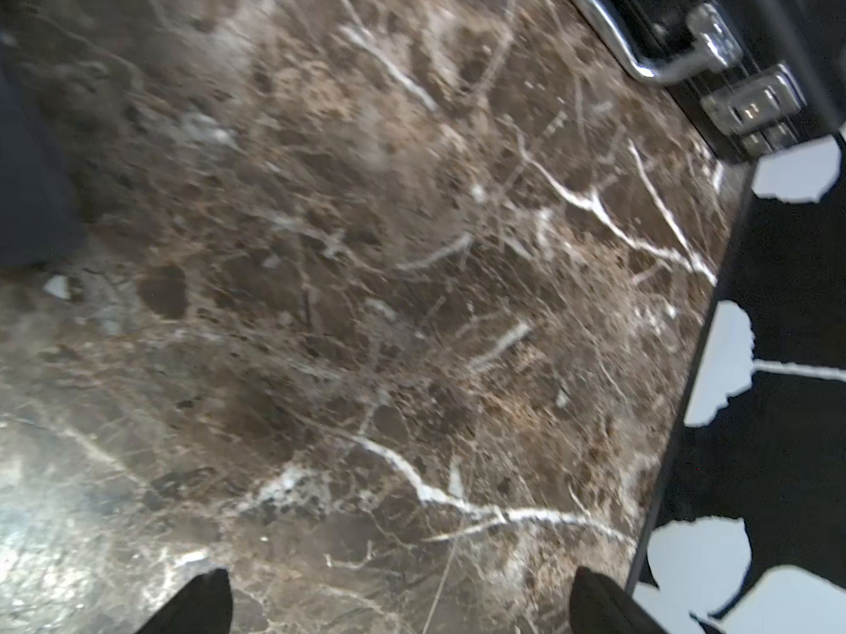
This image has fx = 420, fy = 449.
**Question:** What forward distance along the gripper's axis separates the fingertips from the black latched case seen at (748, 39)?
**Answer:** 7.8 inches from the fingertips.

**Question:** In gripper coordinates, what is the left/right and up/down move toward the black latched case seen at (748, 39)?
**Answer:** The gripper should go 7.1 inches to the right and 4.9 inches up.

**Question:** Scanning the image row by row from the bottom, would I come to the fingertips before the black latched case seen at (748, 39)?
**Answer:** Yes.

